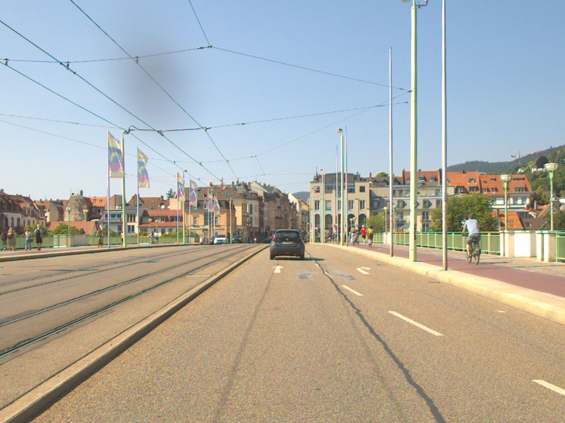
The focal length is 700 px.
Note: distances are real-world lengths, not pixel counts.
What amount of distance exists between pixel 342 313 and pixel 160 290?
5.32m

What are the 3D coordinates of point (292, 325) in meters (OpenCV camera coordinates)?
(0.16, 1.72, 10.97)

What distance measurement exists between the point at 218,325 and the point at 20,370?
429cm

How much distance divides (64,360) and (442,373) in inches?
162

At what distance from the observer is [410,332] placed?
10.5 meters

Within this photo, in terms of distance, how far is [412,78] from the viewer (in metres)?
28.9

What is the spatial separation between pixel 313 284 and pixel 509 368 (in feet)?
37.9

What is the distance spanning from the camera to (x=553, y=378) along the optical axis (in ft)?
23.9

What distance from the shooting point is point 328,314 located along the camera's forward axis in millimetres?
12564

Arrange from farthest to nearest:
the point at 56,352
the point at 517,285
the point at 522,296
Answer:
the point at 517,285
the point at 522,296
the point at 56,352

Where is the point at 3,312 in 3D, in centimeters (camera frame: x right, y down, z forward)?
(-488, 168, 1218)

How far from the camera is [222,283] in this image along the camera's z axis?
19.2m

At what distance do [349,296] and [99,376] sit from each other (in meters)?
9.26

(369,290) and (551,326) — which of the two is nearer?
(551,326)

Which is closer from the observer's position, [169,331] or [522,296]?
[169,331]

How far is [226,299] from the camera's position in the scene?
49.0ft

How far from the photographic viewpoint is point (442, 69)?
74.6 feet

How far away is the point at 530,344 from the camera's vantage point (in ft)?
31.1

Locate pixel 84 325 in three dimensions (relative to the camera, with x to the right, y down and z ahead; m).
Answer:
(-2.93, 1.62, 10.32)

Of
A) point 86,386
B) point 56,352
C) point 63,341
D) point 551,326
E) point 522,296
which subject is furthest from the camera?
point 522,296

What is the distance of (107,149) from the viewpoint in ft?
202

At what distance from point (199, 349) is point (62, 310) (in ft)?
14.6

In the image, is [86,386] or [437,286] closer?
[86,386]
